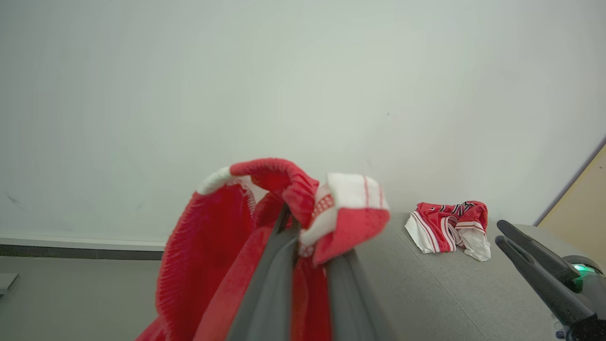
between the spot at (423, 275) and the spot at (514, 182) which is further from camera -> The spot at (514, 182)
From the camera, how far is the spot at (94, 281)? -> 58.7 cm
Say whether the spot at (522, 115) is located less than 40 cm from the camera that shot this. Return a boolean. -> False
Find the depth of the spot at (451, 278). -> 51.7 cm
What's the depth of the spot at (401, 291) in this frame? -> 56.1 cm
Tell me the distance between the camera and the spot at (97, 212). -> 57.9 cm
